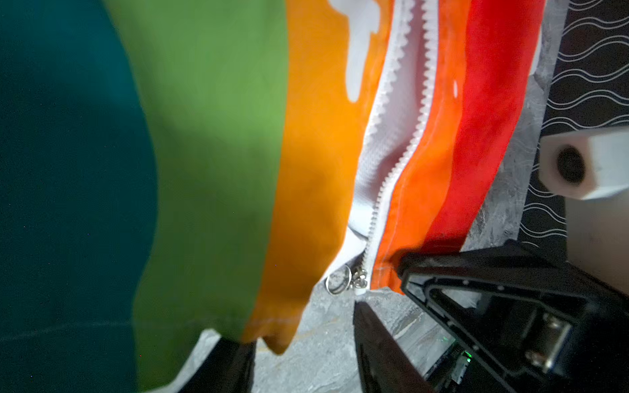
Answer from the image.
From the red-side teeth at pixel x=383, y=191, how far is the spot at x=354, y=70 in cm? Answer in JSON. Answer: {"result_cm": 6.3}
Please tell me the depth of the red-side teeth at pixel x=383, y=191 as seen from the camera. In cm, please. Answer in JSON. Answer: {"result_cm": 12.4}
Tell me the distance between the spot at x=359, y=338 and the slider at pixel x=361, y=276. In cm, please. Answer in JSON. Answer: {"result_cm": 7.0}
